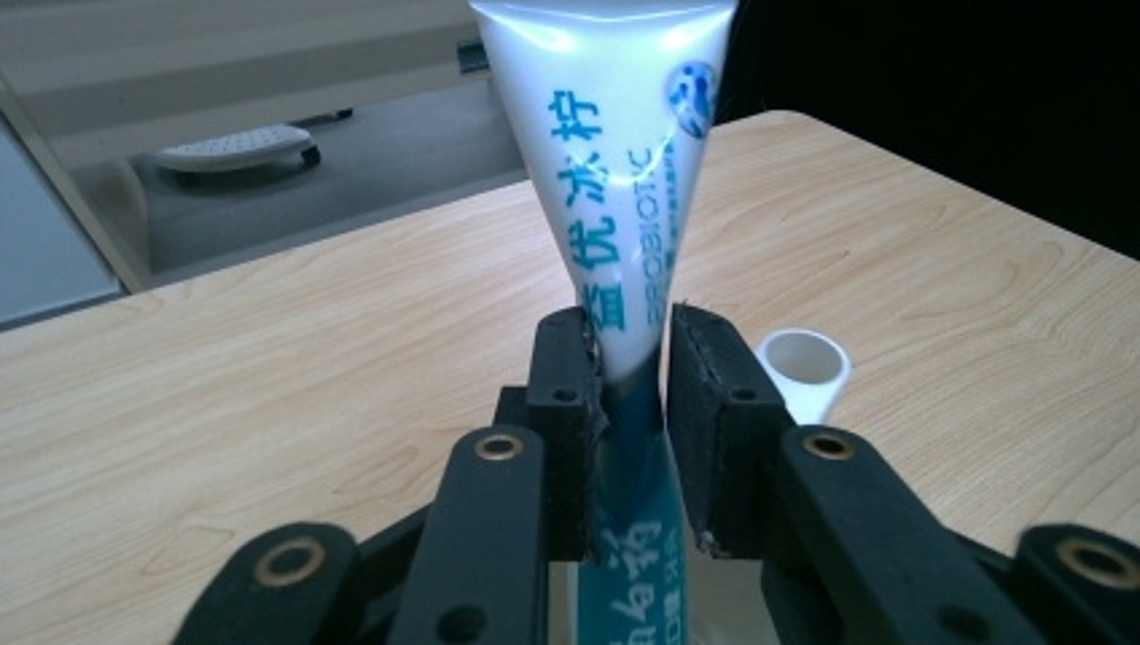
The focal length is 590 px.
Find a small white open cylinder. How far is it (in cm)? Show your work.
Pixel: (805, 366)
Edge pixels: (786, 329), (831, 406)
Apparent size = sqrt((831 - 786)**2 + (406 - 329)**2) = 89 px
Real size ~ 2.4 cm
Distance from the camera = focal length * real size / apparent size = 590 * 2.4 / 89 = 15.9 cm
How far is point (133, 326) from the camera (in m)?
0.314
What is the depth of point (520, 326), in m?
0.308
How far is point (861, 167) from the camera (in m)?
0.430
